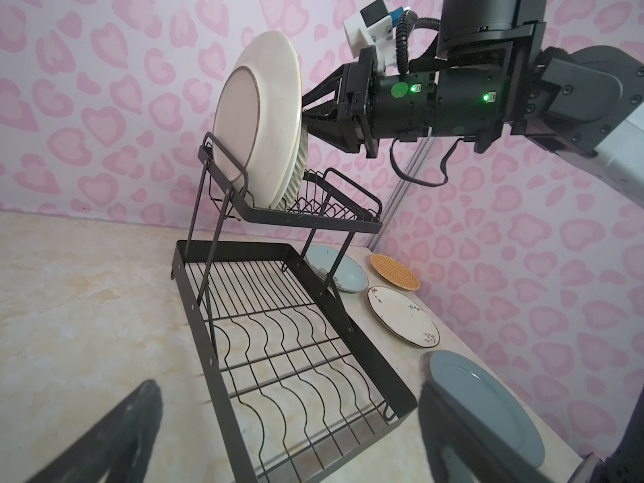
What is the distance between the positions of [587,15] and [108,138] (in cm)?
111.4

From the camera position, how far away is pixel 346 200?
53.9 cm

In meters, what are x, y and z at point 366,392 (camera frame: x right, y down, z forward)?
(0.074, 0.252, 0.496)

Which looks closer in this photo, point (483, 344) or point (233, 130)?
point (233, 130)

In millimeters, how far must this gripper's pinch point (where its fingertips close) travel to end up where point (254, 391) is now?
357

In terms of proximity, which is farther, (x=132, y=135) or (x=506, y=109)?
(x=132, y=135)

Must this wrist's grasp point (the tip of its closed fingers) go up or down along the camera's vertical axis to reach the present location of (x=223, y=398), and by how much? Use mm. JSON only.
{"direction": "down", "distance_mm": 123}

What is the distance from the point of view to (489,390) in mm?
657

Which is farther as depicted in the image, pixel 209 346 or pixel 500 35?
pixel 209 346

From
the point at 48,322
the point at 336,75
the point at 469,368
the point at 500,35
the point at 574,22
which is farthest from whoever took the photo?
the point at 574,22

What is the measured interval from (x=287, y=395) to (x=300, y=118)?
0.37 meters

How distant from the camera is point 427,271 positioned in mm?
971

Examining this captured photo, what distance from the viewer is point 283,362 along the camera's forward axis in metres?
0.46

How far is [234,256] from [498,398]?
649 mm

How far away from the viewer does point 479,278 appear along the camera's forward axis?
85.5 centimetres

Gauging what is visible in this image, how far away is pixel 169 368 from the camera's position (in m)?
0.36

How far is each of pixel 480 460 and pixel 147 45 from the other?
0.67m

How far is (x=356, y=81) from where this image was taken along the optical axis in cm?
26.0

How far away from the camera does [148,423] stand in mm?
80

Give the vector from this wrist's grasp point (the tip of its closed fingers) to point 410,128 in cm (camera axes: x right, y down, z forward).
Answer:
(9.6, -15.3, 18.1)

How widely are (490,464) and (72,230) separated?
0.68 m

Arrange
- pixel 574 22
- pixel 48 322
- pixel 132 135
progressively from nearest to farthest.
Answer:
pixel 48 322 → pixel 132 135 → pixel 574 22

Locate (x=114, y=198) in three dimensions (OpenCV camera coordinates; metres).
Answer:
(-0.474, -0.093, 0.557)

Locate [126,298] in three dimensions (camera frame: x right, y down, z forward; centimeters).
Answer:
(-33.1, 8.9, 41.6)

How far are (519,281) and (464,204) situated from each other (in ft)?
0.81

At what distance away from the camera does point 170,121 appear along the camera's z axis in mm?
548

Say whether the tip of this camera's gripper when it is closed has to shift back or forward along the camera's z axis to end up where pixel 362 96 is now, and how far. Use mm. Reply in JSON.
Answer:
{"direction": "forward", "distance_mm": 161}
